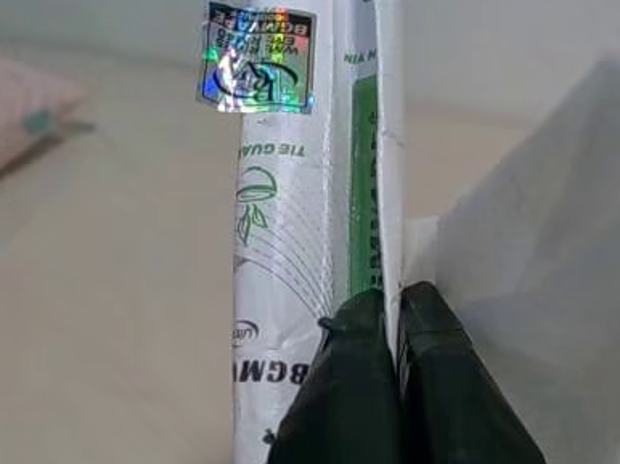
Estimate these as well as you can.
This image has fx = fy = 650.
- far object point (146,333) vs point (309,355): Point (146,333).
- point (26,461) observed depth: 39.9 cm.
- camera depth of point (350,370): 7.4 cm.
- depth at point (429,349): 7.8 cm.
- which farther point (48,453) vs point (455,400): Point (48,453).
